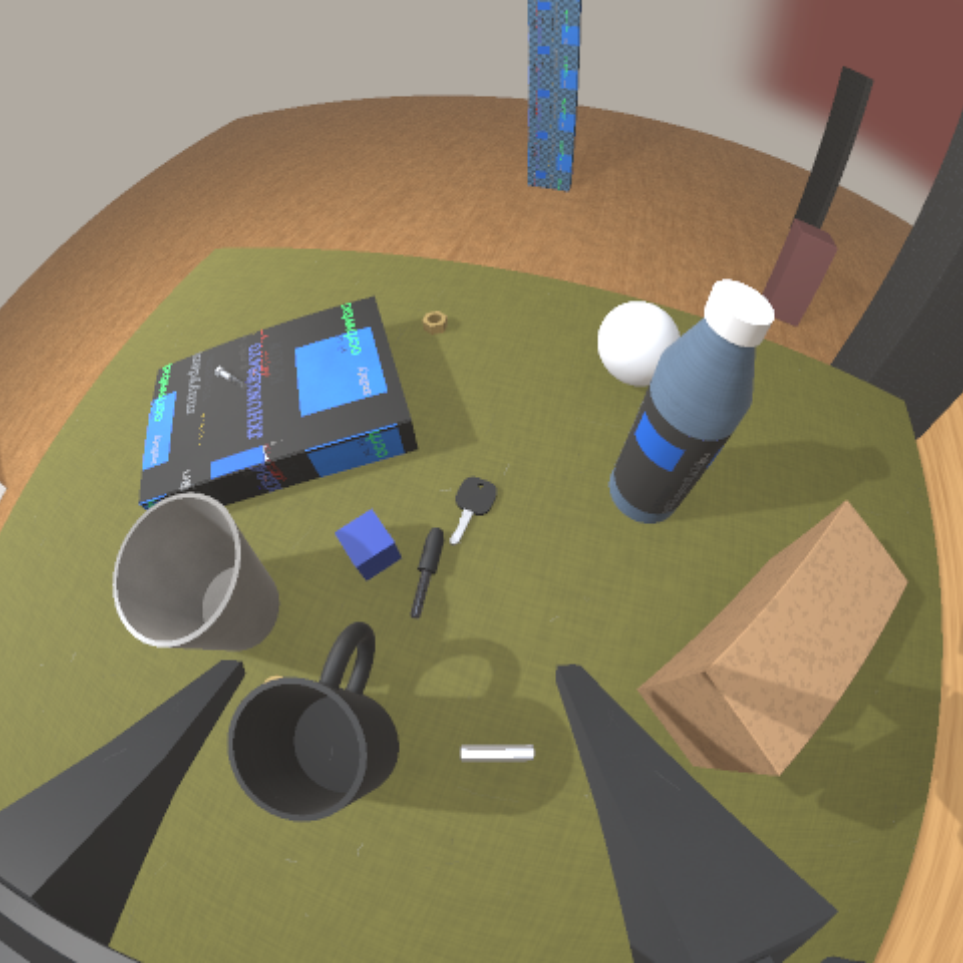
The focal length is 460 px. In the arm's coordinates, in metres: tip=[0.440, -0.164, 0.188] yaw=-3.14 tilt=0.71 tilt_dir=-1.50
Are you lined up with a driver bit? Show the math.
Driver bit: pixel (498, 753)
Spot straight below the gripper: (438, 698)
Offset right in the picture ≈ 0.034 m
Offset up in the picture ≈ -0.033 m
Picture right, in the arm's axes = (cos(yaw), sin(yaw)) = (cos(-3.14), sin(-3.14)) = (-1.000, -0.002)
Picture up, in the arm's axes = (-sin(yaw), cos(yaw)) = (0.002, -1.000)
Move = offset right × picture right + offset up × picture up = 0.034 × (-1.000, -0.002) + (-0.033) × (0.002, -1.000) = (-0.034, 0.033) m
Target = tip + move = (0.440, -0.164) + (-0.034, 0.033) = (0.406, -0.131) m
Distance to move = √((-0.034)² + 0.033²) = 0.047 m
Lined up (within 0.02 m)? 0.047 ≥ 0.02, so no
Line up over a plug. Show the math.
Plug: pixel (428, 568)
Spot straight below the gripper: (438, 698)
Offset right in the picture ≈ -0.005 m
Offset up in the picture ≈ 0.077 m
Picture right, in the arm's axes = (cos(yaw), sin(yaw)) = (cos(-3.14), sin(-3.14)) = (-1.000, -0.002)
Picture up, in the arm's axes = (-sin(yaw), cos(yaw)) = (0.002, -1.000)
Move = offset right × picture right + offset up × picture up = -0.005 × (-1.000, -0.002) + 0.077 × (0.002, -1.000) = (0.005, -0.077) m
Target = tip + move = (0.440, -0.164) + (0.005, -0.077) = (0.445, -0.241) m
Distance to move = √(0.005² + (-0.077)²) = 0.077 m
Lined up before the move (within 0.02 m)? 0.077 ≥ 0.02, so no
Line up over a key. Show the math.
Key: pixel (472, 502)
Spot straight below the gripper: (438, 698)
Offset right in the picture ≈ 0.023 m
Offset up in the picture ≈ 0.124 m
Picture right, in the arm's axes = (cos(yaw), sin(yaw)) = (cos(-3.14), sin(-3.14)) = (-1.000, -0.002)
Picture up, in the arm's axes = (-sin(yaw), cos(yaw)) = (0.002, -1.000)
Move = offset right × picture right + offset up × picture up = 0.023 × (-1.000, -0.002) + 0.124 × (0.002, -1.000) = (-0.023, -0.124) m
Target = tip + move = (0.440, -0.164) + (-0.023, -0.124) = (0.417, -0.288) m
Distance to move = √((-0.023)² + (-0.124)²) = 0.126 m
Lined up before the move (within 0.02 m)? 0.126 ≥ 0.02, so no
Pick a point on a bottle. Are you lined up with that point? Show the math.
Bottle: pixel (691, 404)
Spot straight below the gripper: (438, 698)
Offset right in the picture ≈ 0.128 m
Offset up in the picture ≈ 0.111 m
Picture right, in the arm's axes = (cos(yaw), sin(yaw)) = (cos(-3.14), sin(-3.14)) = (-1.000, -0.002)
Picture up, in the arm's axes = (-sin(yaw), cos(yaw)) = (0.002, -1.000)
Move = offset right × picture right + offset up × picture up = 0.128 × (-1.000, -0.002) + 0.111 × (0.002, -1.000) = (-0.128, -0.111) m
Target = tip + move = (0.440, -0.164) + (-0.128, -0.111) = (0.312, -0.275) m
Distance to move = √((-0.128)² + (-0.111)²) = 0.169 m
Lined up (within 0.02 m)? 0.169 ≥ 0.02, so no
